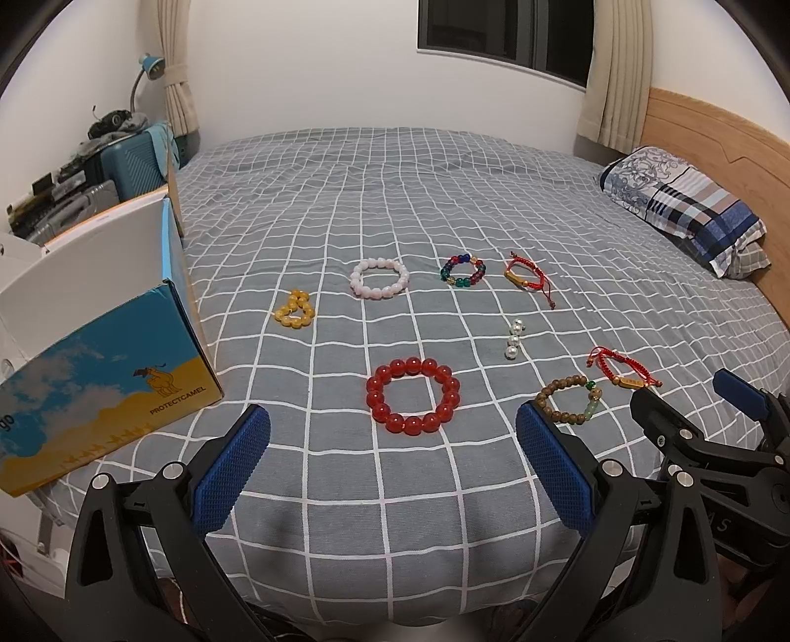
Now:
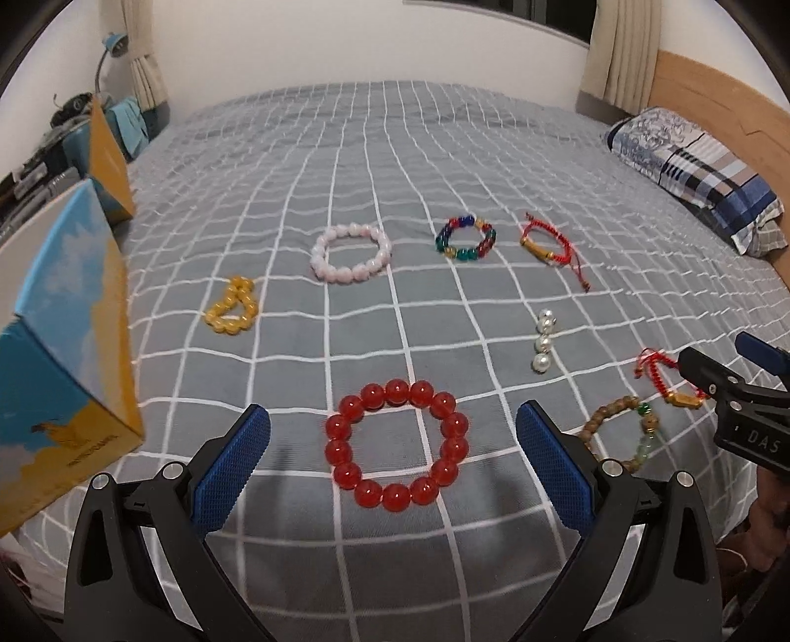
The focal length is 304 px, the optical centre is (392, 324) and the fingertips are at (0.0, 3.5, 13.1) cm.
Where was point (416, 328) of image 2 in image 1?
[426, 329]
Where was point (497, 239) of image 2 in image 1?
[487, 271]
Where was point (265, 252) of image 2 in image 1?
[315, 274]
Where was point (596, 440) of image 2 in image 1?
[550, 400]
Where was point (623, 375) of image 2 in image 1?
[576, 364]
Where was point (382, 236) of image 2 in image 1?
[402, 268]
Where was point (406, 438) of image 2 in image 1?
[419, 395]
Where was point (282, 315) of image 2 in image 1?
[332, 317]
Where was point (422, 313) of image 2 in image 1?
[430, 319]
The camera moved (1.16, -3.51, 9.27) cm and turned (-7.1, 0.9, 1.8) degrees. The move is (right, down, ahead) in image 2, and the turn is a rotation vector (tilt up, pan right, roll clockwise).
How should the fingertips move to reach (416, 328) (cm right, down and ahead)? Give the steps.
Match in image 1: (426, 329)
Lens distortion: small
With the camera's turn undone = (426, 329) rotated by (7.1, -0.9, -1.8) degrees = (421, 290)
Parallax in y = 290 - 328 = -38 px
Pixels from centre = 290 - 324 = -34 px
Depth = (focal length * move down - pixels from centre * move ahead) / parallax = (304 * (-3.51) - (-34) * 9.27) / (-38) = (-1067.04 - (-315.18)) / (-38) = -751.86 / (-38) = 19.8 cm
Right of the camera = (x - centre x) * depth / focal length = (416 - 392) * 19.8 / 304 = 1.6 cm
Down from the camera = (y - centre y) * depth / focal length = (328 - 324) * 19.8 / 304 = 0.3 cm
Offset = (right, down, depth) - fingertips = (1.6, 0.3, 19.8) - (0.0, 3.5, 13.1) = (1.6, -3.2, 6.7) cm
Is that point where the fingertips would close? no
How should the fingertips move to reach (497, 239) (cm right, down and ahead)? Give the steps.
Match in image 1: (487, 271)
Lens distortion: too large to triangulate
Estimated depth ~ 26.9 cm
Right of the camera ~ 10.0 cm
Down from the camera ~ -8.1 cm
Offset = (right, down, depth) - fingertips = (10.0, -8.1, 26.9) - (0.0, 3.5, 13.1) = (10.0, -11.6, 13.8) cm
Is that point where the fingertips would close? no
